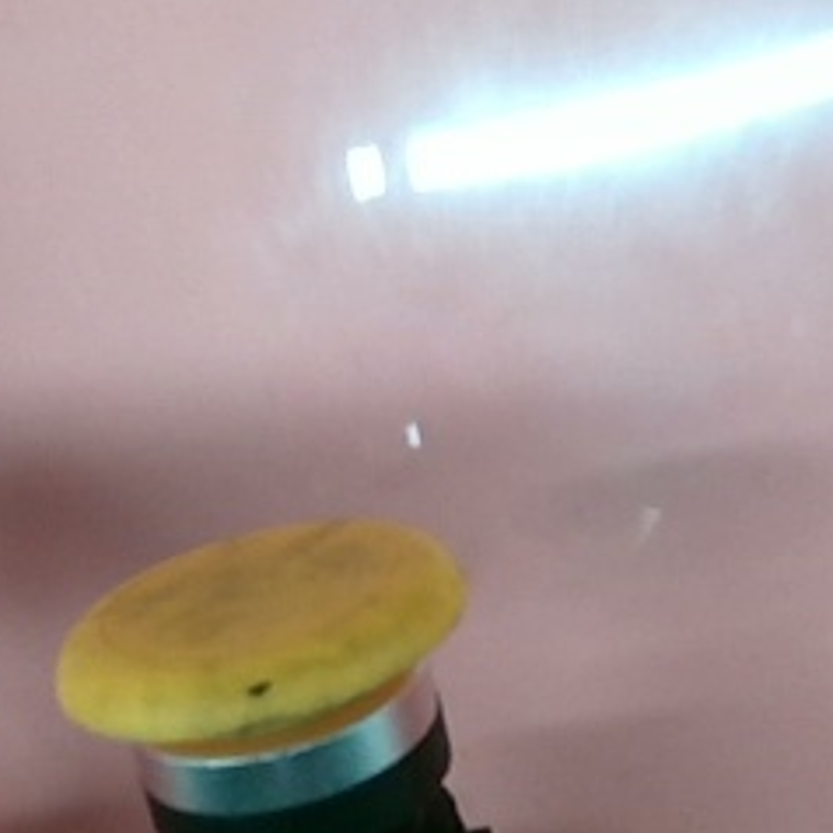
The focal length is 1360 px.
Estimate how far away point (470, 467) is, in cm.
19.9
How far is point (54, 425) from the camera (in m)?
0.198
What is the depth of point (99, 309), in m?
0.196
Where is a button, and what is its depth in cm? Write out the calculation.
Pixel: (274, 726)
Opposite edges: (58, 680), (464, 605)
Size in pixels = sqrt((464 - 58)**2 + (680 - 605)**2) = 413 px
Actual size ~ 4.0 cm
Distance = focal length * actual size / size in pixels = 1360 * 4.0 / 413 = 13.2 cm
